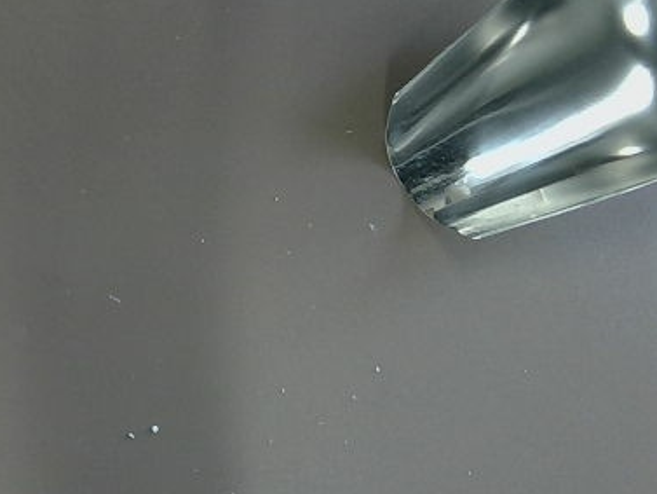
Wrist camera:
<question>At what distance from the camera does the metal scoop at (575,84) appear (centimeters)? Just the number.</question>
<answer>32.7</answer>
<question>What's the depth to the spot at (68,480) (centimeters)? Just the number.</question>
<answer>36.3</answer>
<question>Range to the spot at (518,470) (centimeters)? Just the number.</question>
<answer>36.8</answer>
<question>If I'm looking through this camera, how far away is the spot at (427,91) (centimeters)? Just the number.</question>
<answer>33.1</answer>
